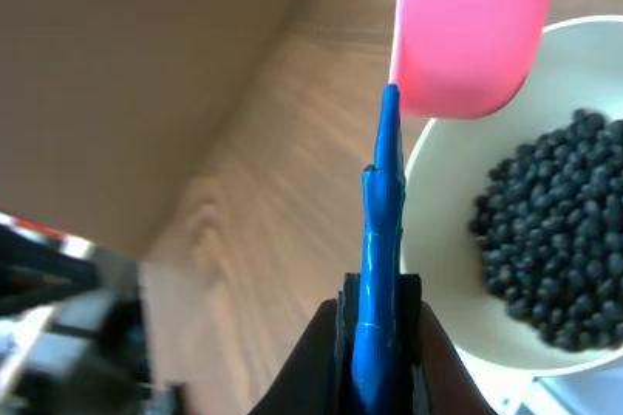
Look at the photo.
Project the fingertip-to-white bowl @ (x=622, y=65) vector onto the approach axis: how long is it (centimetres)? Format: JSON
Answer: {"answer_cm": 16.6}
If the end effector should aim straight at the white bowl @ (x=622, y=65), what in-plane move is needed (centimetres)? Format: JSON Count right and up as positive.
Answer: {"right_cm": 11.8, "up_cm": 0.3}
